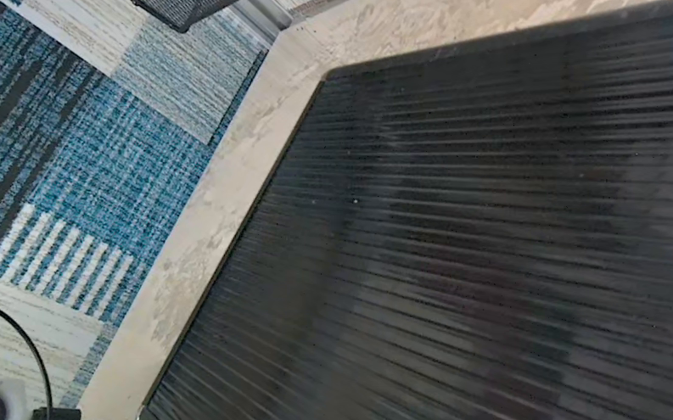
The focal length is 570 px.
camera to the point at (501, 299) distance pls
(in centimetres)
about 17 centimetres

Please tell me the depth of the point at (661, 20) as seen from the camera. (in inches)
about 7 inches

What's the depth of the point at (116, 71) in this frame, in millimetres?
about 695 millimetres

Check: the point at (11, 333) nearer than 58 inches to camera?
yes

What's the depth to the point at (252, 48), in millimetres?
about 768 millimetres

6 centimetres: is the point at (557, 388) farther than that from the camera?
yes

